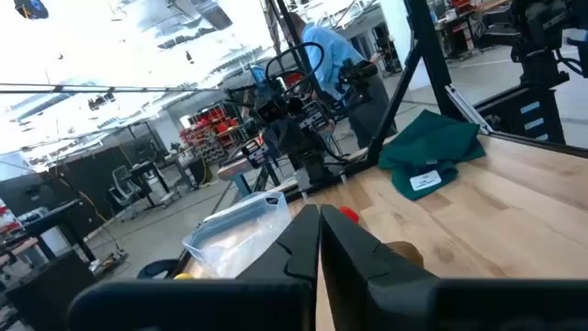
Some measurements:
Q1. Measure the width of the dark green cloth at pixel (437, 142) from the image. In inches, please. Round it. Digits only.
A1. 8

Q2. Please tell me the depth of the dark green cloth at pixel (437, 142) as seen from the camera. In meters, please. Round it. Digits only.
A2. 0.59

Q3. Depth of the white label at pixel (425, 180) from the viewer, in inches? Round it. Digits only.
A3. 22

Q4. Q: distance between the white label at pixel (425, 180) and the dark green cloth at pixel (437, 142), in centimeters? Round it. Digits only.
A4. 9

